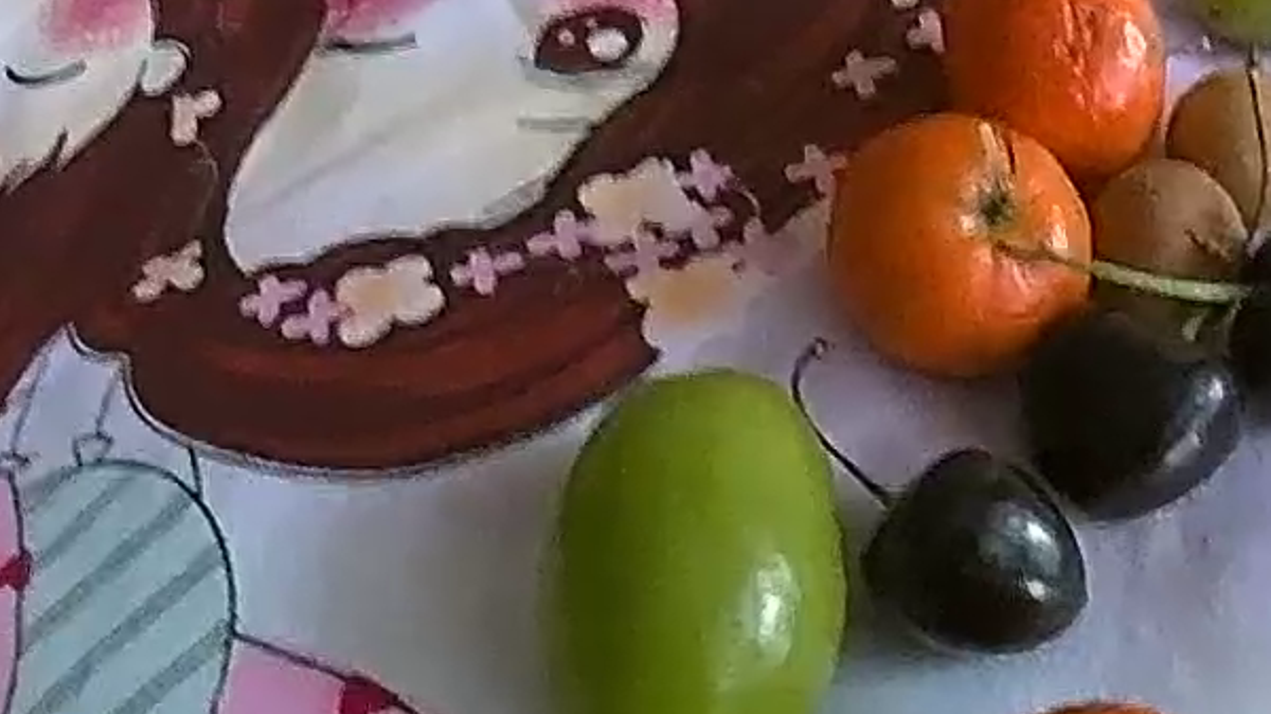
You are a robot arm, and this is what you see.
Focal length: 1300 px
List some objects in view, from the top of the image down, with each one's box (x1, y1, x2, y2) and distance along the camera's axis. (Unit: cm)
- dark cherry: [1019, 309, 1243, 519]; 16.7 cm
- dark cherry: [862, 447, 1089, 653]; 15.5 cm

